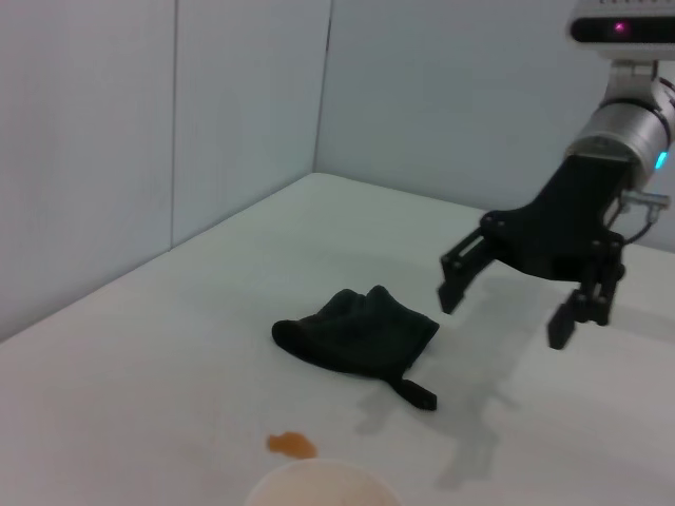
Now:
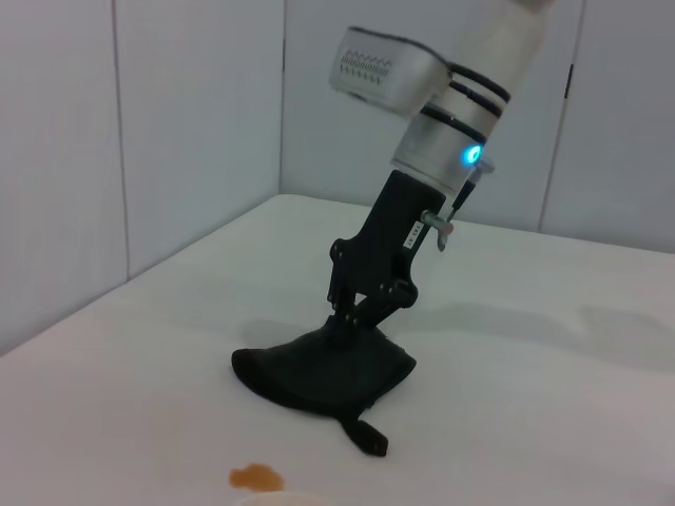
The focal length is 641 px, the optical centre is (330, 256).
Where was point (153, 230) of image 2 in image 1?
[197, 201]
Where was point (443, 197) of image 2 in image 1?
moved
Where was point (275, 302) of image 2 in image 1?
[310, 279]
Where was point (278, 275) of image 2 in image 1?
[313, 254]
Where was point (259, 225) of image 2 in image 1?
[295, 202]
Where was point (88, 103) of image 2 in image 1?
[148, 77]
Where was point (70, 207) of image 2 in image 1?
[125, 175]
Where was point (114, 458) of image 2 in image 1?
[161, 415]
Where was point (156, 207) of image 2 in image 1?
[201, 179]
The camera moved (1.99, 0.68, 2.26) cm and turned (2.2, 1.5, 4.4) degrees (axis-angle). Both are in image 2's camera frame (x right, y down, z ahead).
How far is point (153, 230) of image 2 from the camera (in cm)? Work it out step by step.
Same point in image 1: (197, 201)
Lens distortion: small
With the camera's turn undone = (197, 201) rotated by (-2.2, -1.5, -4.4) degrees = (177, 236)
Disparity in x = 177 - 153 = 24 px
Pixels from centre = 177 - 330 = -153 px
Depth = (focal length × move right - pixels from centre × move ahead) / disparity = (641 × 1.99 - (-153) × 2.26) / 24 = (1275.59 - (-345.78)) / 24 = 1621.37 / 24 = 67.6 cm
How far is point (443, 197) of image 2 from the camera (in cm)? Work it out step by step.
Same point in image 1: it moved, so can't triangulate
Estimated depth ≈ 46.9 cm
